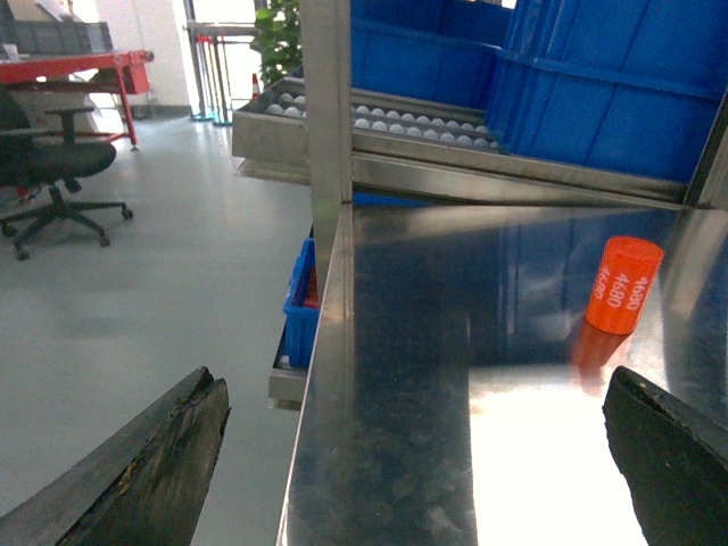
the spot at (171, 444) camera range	8 cm.
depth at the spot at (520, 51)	82 cm.
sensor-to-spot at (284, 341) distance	109 cm.
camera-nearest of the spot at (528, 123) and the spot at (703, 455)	The spot at (703, 455).
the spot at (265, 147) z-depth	74 cm.
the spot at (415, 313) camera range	47 cm.
